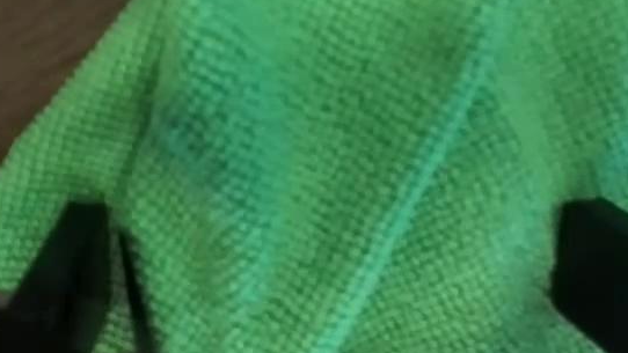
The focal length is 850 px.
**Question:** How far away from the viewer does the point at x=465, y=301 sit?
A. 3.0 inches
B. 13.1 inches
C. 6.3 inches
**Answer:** C.

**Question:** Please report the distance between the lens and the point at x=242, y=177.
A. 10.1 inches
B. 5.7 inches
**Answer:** B.

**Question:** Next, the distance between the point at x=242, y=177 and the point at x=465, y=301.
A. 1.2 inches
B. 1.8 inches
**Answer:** B.

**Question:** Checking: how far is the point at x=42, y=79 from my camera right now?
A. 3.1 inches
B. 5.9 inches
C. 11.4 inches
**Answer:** B.

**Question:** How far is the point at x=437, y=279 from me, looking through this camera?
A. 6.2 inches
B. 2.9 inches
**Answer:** A.

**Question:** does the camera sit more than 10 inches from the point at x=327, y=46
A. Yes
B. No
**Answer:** B.

